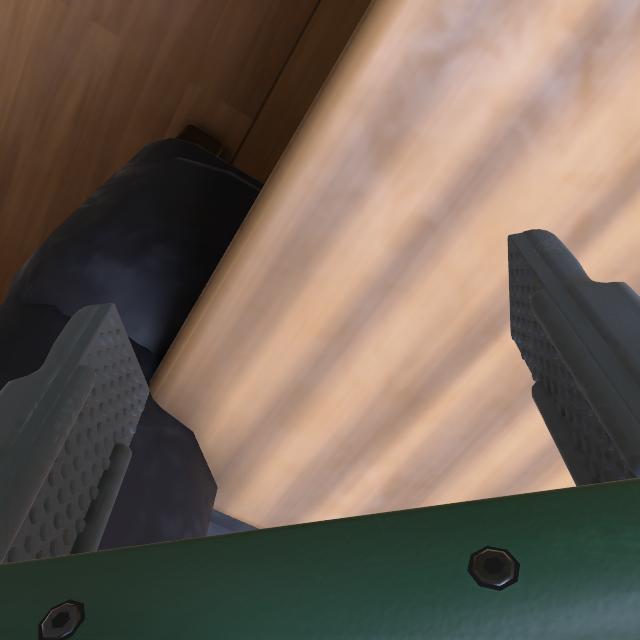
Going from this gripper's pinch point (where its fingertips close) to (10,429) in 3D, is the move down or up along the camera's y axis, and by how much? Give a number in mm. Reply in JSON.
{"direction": "down", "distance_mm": 20}

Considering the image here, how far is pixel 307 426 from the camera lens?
40.1cm

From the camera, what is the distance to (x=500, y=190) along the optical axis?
31.7 centimetres

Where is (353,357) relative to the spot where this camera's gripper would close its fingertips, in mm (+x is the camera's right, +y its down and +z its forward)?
(21, 23, 219)

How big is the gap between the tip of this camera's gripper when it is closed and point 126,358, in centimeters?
4.8

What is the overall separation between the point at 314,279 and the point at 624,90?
0.179 metres

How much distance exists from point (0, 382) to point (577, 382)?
33.8cm

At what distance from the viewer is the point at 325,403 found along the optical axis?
391mm

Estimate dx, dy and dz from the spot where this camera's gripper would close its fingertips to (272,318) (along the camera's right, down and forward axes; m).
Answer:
(-0.027, 0.000, 0.207)

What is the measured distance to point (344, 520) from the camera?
66 millimetres

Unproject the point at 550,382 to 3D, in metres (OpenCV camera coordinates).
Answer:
(0.046, 0.013, 0.123)

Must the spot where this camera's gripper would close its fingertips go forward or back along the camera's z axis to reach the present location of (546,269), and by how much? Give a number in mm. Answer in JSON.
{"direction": "back", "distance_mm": 29}

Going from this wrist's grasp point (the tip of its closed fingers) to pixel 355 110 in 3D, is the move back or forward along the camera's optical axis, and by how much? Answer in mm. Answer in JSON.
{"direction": "forward", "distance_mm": 146}

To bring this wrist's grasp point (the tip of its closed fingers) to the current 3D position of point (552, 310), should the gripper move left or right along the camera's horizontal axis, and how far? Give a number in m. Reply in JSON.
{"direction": "right", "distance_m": 0.044}

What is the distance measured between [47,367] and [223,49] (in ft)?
3.140

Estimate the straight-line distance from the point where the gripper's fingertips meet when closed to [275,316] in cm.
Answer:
20.8

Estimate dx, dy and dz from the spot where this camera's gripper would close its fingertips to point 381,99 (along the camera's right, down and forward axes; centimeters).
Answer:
(3.1, -10.6, 14.3)

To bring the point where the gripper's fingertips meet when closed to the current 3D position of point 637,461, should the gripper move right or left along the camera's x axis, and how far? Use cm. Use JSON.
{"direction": "right", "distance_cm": 4.3}

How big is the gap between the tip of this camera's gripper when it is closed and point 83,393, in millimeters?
58

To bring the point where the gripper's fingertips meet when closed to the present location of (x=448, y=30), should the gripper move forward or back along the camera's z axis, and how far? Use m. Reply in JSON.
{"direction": "forward", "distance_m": 0.127}
